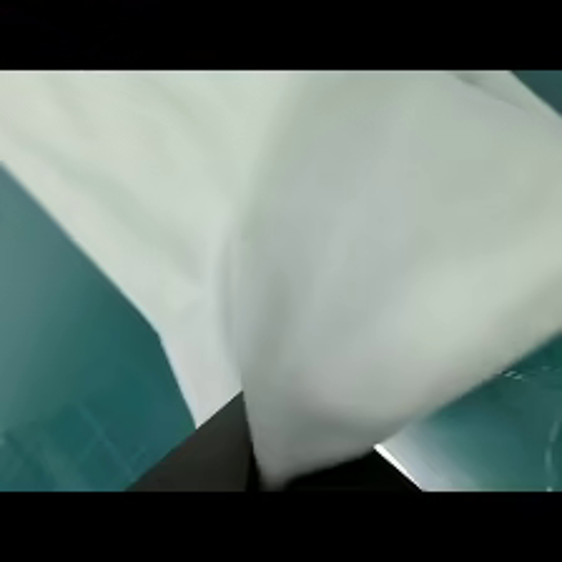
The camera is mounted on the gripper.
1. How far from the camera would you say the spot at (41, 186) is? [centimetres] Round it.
38 centimetres
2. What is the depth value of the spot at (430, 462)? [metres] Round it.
0.29 metres
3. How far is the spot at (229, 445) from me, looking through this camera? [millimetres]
123 millimetres
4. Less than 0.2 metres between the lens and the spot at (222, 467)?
yep
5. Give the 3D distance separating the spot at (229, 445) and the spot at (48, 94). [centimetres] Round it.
32 centimetres
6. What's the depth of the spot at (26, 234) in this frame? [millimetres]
388 millimetres
